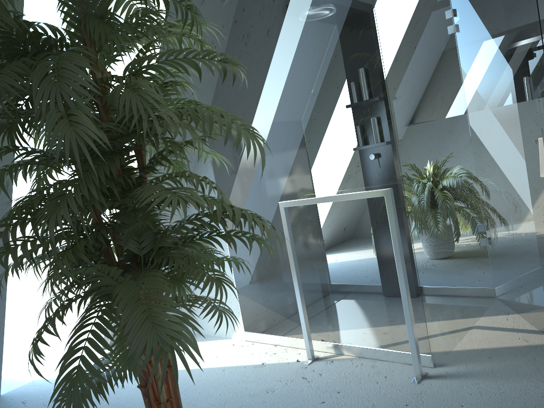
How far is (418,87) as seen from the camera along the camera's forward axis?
3010 millimetres

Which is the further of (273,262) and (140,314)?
(273,262)

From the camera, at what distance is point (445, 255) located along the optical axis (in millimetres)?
3091

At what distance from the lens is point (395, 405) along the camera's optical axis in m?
1.92

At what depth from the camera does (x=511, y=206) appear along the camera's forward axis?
2.43 m

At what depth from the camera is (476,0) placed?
2.40 metres

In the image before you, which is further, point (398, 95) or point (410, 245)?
point (398, 95)

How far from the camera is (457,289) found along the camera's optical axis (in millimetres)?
3075

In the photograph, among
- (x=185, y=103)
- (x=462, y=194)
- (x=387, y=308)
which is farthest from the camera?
(x=462, y=194)

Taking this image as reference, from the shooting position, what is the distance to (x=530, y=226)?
2.24 meters

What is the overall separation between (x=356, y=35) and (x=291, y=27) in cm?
38

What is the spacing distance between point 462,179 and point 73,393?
8.26ft

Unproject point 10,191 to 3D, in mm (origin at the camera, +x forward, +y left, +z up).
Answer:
(2169, 1205, 57)

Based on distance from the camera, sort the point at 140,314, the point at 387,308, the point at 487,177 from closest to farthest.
the point at 140,314 → the point at 387,308 → the point at 487,177

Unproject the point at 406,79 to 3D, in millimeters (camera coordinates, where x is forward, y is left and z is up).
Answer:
(3052, -869, 803)

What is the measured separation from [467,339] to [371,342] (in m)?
0.50

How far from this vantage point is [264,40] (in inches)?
97.3

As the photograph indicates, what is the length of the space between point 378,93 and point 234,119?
105 cm

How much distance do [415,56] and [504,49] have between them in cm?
86

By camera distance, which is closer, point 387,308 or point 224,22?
point 387,308

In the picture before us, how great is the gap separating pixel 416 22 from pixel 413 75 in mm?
320

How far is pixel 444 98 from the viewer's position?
9.58ft

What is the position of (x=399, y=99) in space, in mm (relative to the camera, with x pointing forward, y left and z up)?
(3103, -842, 691)
